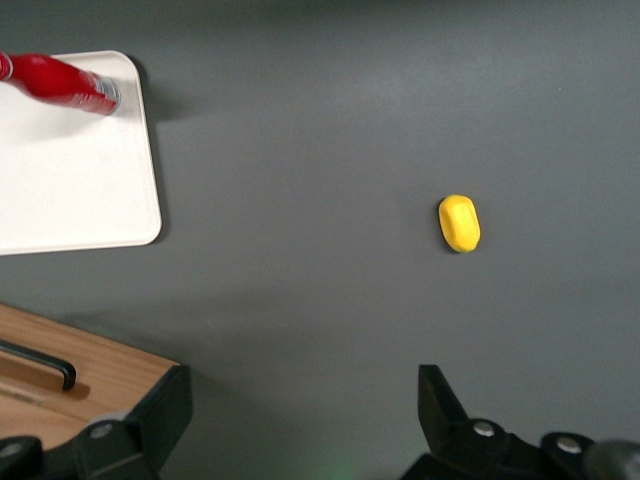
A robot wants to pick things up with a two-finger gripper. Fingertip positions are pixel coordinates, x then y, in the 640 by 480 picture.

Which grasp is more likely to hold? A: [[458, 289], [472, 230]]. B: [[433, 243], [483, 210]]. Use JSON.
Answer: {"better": "B", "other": "finger_hits_object"}

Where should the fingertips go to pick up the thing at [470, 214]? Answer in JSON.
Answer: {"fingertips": [[434, 228], [478, 216]]}

